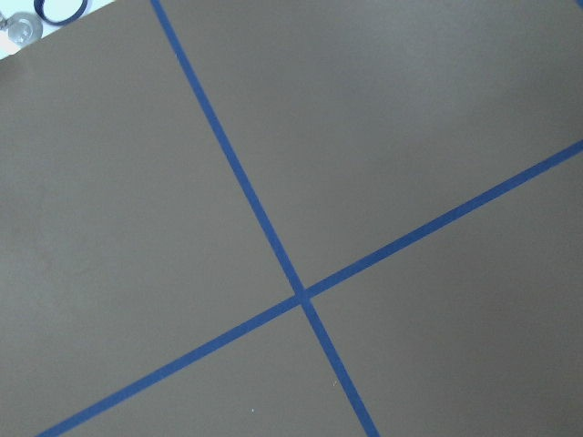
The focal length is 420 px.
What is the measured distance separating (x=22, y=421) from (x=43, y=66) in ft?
1.217

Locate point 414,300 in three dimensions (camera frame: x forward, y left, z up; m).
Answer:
(0.396, -0.115, -0.075)

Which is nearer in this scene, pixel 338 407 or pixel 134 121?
pixel 338 407

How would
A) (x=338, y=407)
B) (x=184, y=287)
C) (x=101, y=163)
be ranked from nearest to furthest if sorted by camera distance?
1. (x=338, y=407)
2. (x=184, y=287)
3. (x=101, y=163)

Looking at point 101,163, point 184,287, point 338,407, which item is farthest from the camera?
point 101,163

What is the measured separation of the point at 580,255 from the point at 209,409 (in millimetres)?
372

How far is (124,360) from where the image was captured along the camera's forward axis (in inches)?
15.93

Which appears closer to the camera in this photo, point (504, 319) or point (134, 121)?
point (504, 319)

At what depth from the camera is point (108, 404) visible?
399 millimetres

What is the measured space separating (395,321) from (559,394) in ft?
0.503

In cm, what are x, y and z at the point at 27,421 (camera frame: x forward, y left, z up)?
(40.1, 25.2, -19.2)

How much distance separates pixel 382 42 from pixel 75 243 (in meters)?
0.380

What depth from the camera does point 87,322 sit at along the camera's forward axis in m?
0.414

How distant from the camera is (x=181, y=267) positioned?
16.42 inches

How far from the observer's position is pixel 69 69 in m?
0.467

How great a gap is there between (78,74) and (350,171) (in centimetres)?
31.7

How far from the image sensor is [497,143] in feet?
1.360

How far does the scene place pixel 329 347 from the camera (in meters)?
0.393

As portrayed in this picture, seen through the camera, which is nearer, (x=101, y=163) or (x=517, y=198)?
(x=517, y=198)

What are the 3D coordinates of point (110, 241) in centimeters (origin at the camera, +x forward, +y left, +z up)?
(42.7, 18.3, -2.2)

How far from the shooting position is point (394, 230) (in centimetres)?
40.9

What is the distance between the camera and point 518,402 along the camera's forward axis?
37.2cm

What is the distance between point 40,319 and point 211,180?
8.57 inches
